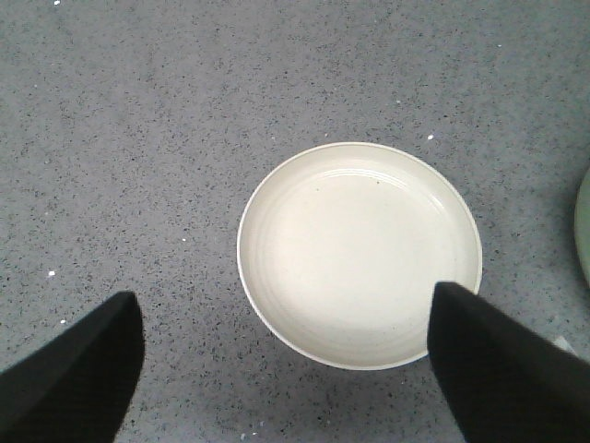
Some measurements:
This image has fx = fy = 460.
Can you tell me the distance from the gripper's fingers to the white plate near (359, 253)? -> Approximately 26.8 cm.
